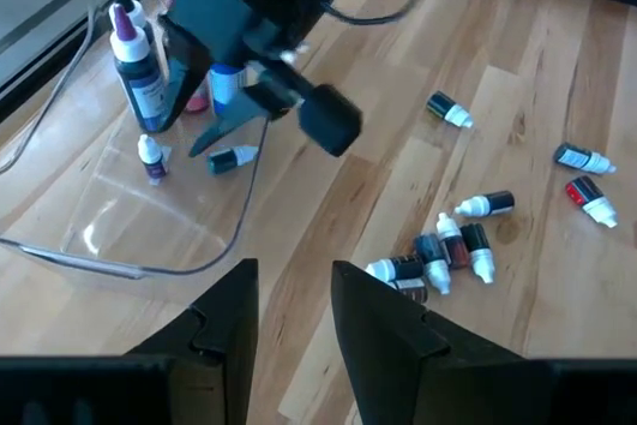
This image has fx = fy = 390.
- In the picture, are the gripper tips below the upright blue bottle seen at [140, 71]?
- Yes.
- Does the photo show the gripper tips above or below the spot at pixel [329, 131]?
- Below.
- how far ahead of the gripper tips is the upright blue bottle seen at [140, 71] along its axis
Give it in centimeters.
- 23.9 cm.
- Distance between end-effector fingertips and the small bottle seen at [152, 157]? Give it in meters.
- 0.256 m.
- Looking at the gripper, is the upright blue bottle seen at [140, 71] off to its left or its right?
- Left.
